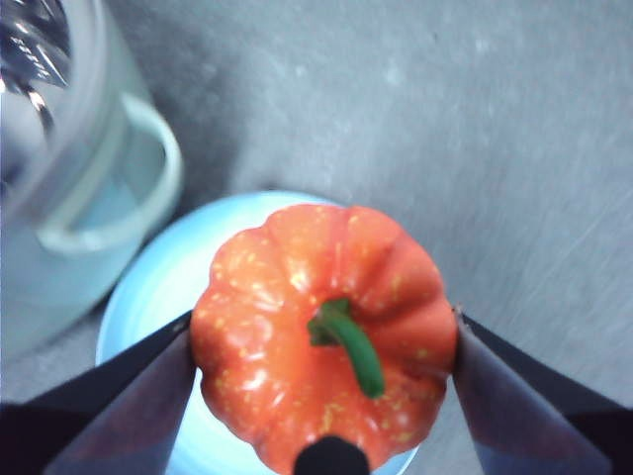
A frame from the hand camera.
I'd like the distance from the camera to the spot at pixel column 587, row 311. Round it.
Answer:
It's about 0.33 m away.
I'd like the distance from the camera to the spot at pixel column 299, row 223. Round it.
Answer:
It's about 0.12 m away.
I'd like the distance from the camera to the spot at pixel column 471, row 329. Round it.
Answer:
It's about 0.12 m away.
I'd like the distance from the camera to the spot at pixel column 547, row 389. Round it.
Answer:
It's about 0.09 m away.
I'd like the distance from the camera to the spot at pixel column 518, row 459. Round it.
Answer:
It's about 0.09 m away.
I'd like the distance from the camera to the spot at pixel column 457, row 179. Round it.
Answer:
It's about 0.35 m away.
